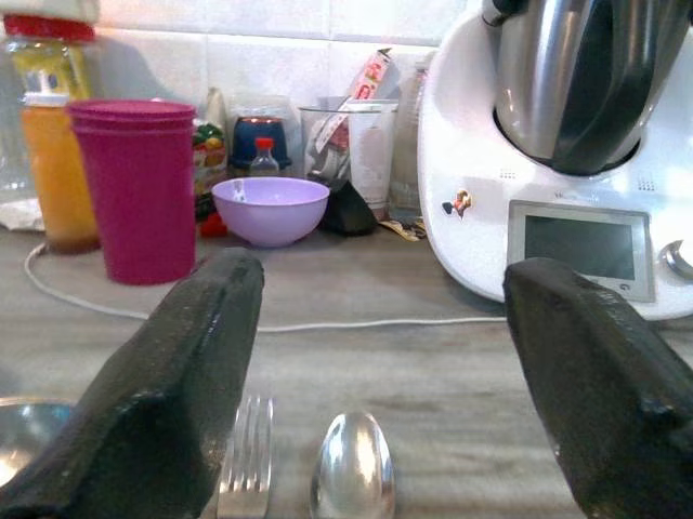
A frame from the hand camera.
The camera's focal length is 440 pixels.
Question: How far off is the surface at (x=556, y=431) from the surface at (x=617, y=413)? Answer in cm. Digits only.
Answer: 1.9

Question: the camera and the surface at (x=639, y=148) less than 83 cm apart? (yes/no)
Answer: Yes.

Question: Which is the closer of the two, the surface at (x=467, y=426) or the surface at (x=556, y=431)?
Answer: surface at (x=556, y=431)

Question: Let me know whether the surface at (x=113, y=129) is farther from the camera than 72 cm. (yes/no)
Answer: No.

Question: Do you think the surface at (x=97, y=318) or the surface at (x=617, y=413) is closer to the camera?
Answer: surface at (x=617, y=413)

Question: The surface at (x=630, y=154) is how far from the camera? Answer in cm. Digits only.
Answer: 43.0

